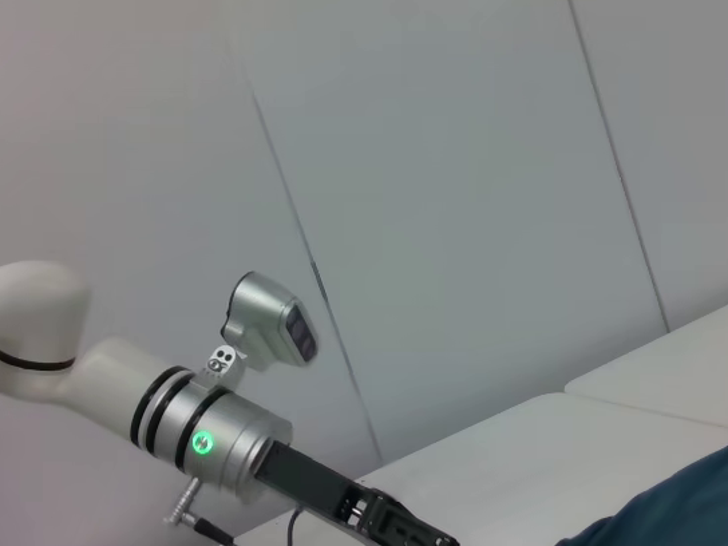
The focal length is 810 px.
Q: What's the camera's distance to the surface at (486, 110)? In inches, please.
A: 36.1 inches
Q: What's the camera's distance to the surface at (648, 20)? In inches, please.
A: 37.6 inches
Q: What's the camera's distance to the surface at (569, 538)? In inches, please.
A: 22.2 inches
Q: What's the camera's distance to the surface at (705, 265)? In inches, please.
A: 39.3 inches
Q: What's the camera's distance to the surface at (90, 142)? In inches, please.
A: 32.1 inches
